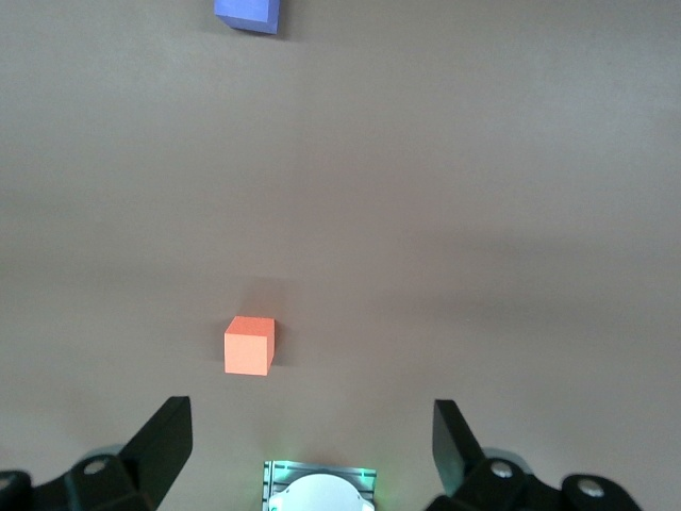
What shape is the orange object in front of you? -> It is shaped like a cube.
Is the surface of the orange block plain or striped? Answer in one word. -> Plain
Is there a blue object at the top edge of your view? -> Yes, a blue block is partly visible at the top edge.
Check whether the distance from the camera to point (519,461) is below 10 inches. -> no
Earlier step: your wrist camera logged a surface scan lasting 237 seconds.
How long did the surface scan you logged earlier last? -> 237 seconds
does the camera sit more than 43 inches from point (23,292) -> no
